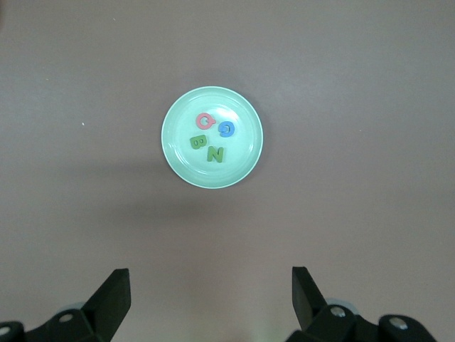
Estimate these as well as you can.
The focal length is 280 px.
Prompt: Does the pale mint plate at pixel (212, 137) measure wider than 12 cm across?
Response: Yes

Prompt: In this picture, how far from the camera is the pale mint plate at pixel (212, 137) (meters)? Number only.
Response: 0.556

